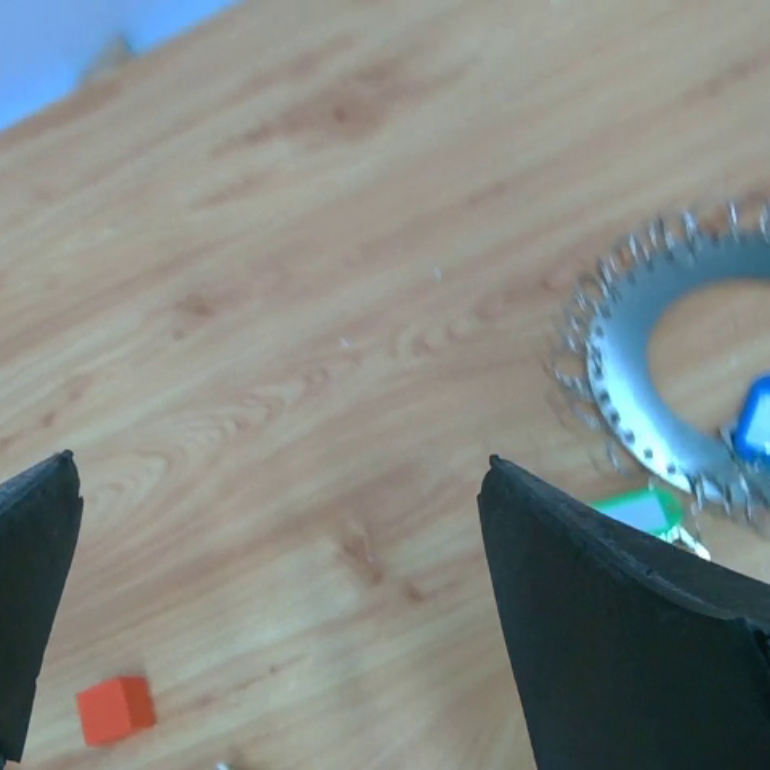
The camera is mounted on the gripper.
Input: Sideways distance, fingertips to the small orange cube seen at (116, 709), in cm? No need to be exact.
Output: Around 8 centimetres left.
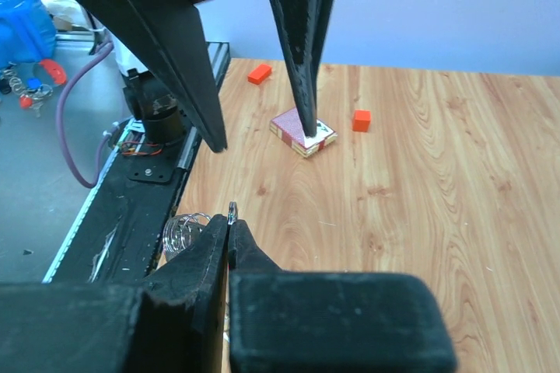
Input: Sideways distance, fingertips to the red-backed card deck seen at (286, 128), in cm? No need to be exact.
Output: Around 8 centimetres right.
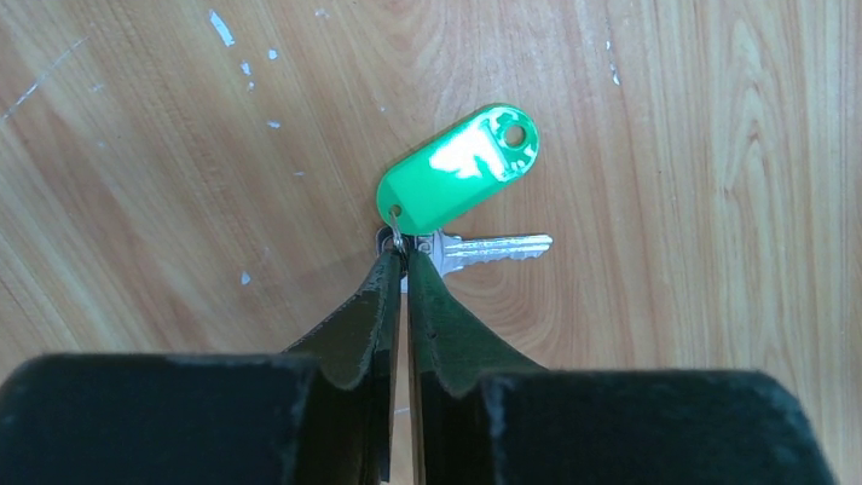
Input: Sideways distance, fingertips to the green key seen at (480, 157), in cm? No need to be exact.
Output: Around 2 centimetres right.
